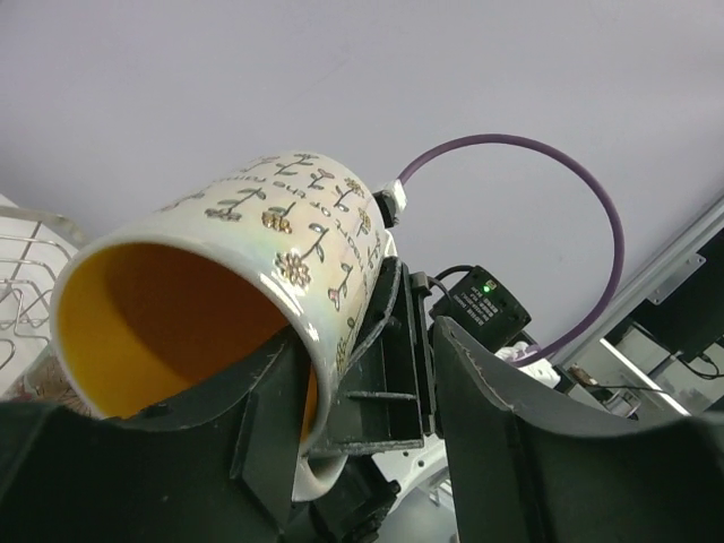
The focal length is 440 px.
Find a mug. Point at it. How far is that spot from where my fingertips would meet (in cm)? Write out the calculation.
Where the fingertips would meet: at (370, 329), depth ≈ 14.9 cm
Mug: at (170, 299), depth ≈ 16.9 cm
Ahead = object depth - fingertip depth = 16.9 - 14.9 = 2.0 cm
Right of the fingertips ≈ -7.7 cm
Down from the fingertips ≈ -0.9 cm
Total distance = √(ahead² + right² + down²) = √(2.0² + (-7.7)² + (-0.9)²) = 8.0 cm
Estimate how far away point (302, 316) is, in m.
0.118
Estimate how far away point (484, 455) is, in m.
0.081
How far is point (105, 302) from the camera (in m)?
0.143
